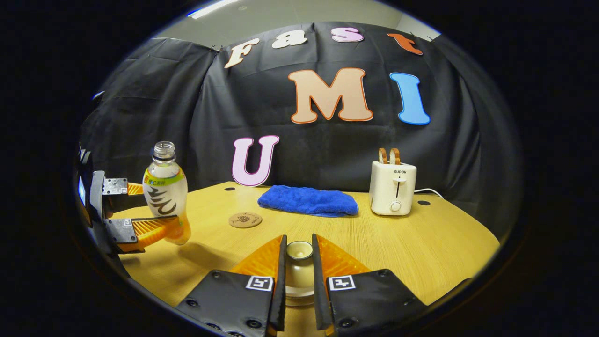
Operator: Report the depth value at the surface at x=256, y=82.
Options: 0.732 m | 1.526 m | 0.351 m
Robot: 0.732 m
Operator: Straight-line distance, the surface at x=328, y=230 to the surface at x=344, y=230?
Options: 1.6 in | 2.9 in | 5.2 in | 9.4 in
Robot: 1.6 in
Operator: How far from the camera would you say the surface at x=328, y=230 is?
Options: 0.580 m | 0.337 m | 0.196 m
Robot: 0.337 m
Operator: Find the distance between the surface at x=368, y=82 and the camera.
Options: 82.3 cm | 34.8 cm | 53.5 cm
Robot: 53.5 cm
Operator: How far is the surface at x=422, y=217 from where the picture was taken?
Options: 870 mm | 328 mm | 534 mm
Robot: 328 mm
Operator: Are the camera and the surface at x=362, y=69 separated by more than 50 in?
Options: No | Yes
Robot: No
